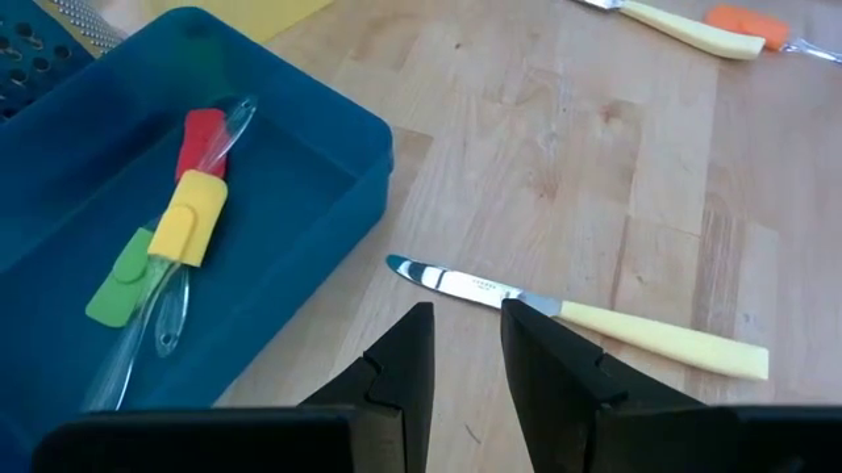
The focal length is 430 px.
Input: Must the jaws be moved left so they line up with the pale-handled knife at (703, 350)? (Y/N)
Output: N.
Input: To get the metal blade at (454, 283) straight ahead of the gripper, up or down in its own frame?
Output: down
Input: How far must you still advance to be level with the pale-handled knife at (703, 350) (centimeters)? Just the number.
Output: 9.9
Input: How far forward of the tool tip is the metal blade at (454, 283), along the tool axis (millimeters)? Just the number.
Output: 135
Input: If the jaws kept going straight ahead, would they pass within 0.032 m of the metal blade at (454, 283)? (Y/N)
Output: N.
